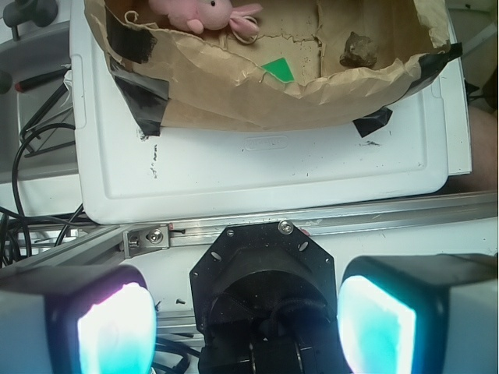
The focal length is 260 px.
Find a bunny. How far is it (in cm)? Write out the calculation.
Position in the image: (203, 13)
Endpoints: (156, 13), (255, 20)
Apparent span = √((255 − 156)² + (20 − 13)²) = 99 px
Physical span ≈ 10.5 cm
Depth = focal length × physical span ÷ apparent span = 260 × 10.5 ÷ 99 = 27.6 cm
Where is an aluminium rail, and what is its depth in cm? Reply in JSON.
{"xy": [204, 231], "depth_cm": 30.1}
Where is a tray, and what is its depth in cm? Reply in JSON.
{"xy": [257, 167], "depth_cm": 28.7}
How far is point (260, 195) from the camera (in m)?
0.289
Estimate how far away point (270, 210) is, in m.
0.292
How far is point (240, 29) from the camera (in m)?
0.263
